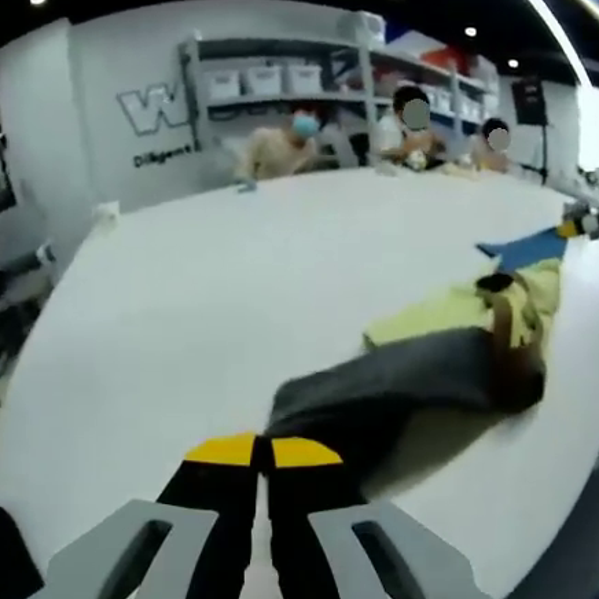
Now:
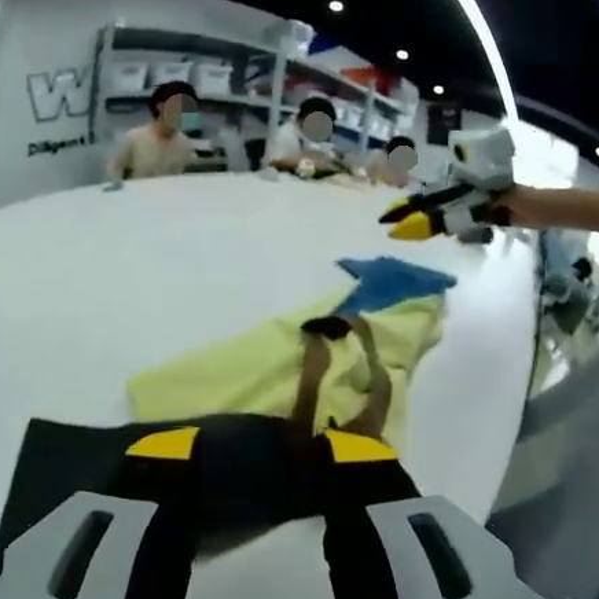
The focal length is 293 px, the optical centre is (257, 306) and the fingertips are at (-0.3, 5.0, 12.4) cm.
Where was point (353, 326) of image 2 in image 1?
[514, 278]
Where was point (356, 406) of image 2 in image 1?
[529, 336]
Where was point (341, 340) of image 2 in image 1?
[506, 290]
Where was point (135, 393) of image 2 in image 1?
[372, 334]
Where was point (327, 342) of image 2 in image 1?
[495, 293]
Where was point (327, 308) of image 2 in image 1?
[487, 271]
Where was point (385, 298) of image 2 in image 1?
[525, 260]
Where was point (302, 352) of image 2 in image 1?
[482, 300]
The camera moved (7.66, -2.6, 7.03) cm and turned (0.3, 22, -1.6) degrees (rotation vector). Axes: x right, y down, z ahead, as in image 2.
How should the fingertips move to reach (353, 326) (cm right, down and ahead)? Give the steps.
In image 1: (514, 278)
Lens distortion: too large to triangulate
Depth ≈ 23.5 cm
Right of the camera ≈ 8.0 cm
Down from the camera ≈ 1.6 cm
From the fingertips = (right, down, depth) - fingertips = (8.0, 1.6, 23.5) - (-0.3, 5.0, 12.4) = (8.3, -3.4, 11.1) cm
Between the fingers? no
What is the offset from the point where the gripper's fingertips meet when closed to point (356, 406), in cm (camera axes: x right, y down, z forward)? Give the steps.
In image 1: (529, 336)
Lens distortion: too large to triangulate
Depth ≈ 18.8 cm
Right of the camera ≈ 7.0 cm
Down from the camera ≈ 7.0 cm
From the fingertips = (right, down, depth) - fingertips = (7.0, 7.0, 18.8) - (-0.3, 5.0, 12.4) = (7.3, 2.0, 6.4) cm
Between the fingers? no
